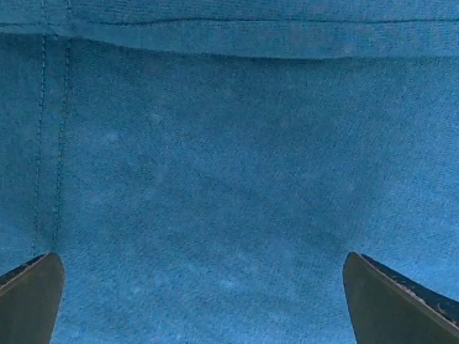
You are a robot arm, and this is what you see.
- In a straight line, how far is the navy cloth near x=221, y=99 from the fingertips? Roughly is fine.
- From the end effector fingertips to the navy cloth it is 2 in.
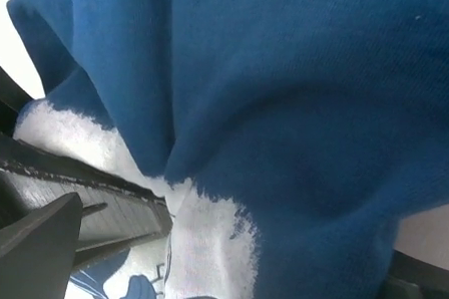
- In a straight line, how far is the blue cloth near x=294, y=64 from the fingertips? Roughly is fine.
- From the end effector fingertips to the blue cloth it is 3 in.
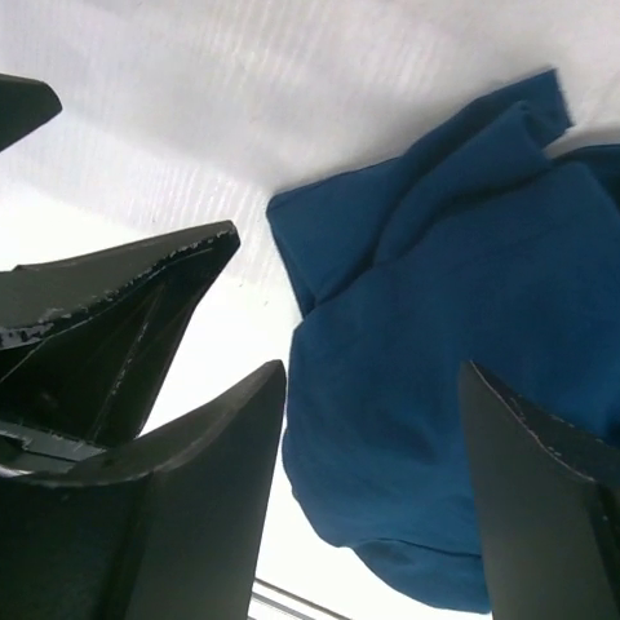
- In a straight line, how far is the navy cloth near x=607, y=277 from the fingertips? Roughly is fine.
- From the end effector fingertips to the navy cloth it is 3 in.
